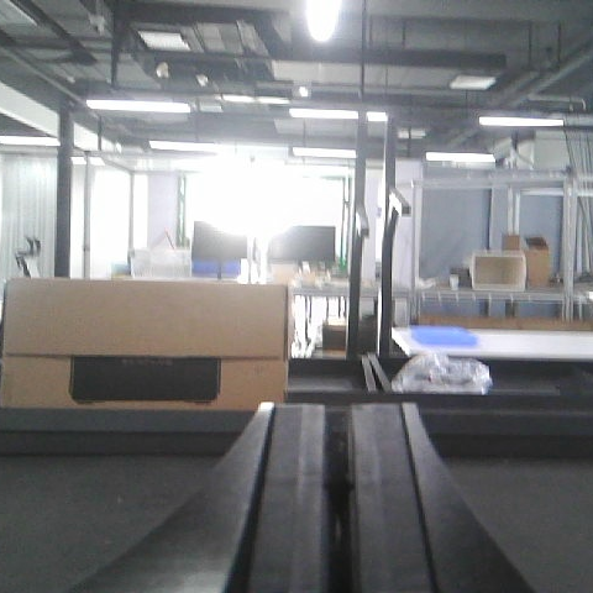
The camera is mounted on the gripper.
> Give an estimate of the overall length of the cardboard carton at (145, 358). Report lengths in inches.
around 18.9 inches
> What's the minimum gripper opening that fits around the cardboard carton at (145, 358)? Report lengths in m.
Just about 0.227 metres.
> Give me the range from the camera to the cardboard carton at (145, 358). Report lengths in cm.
It's about 109.0 centimetres away.
